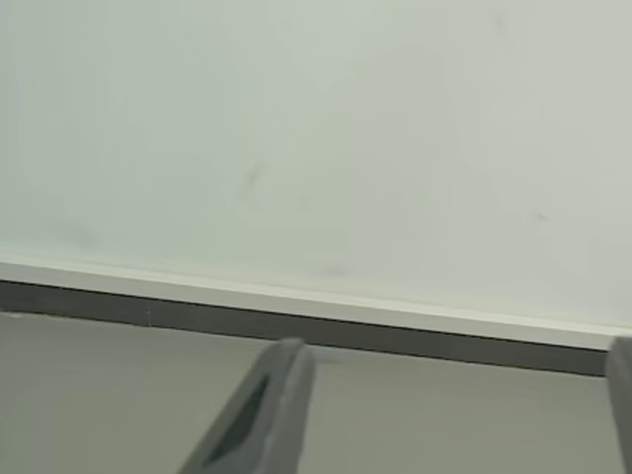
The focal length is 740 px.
Tell me which of point (3, 266) and point (216, 74) is more distant from the lens.
Point (3, 266), I'd say.
Tell me which of point (204, 342) and point (475, 159) is more distant from the lens.
Point (204, 342), I'd say.
Could you estimate how far point (129, 156) is from the camera? Measure in millimetres.
The depth is 747 millimeters.
What is the true 3D distance from point (475, 159) to point (188, 125)? Measure in millimetres.
Straight line: 269 millimeters.
How far is point (200, 378) from me, looking through this camera? Measure in millimetres.
Roughly 791 millimeters from the viewpoint.
Where along the depth axis is point (188, 125), counting from the camera? Measure in millimetres.
I'd say 722 millimeters.
How much is the distance from point (204, 342) to point (3, 266)? Measure in millimetres.
About 217 millimeters apart.
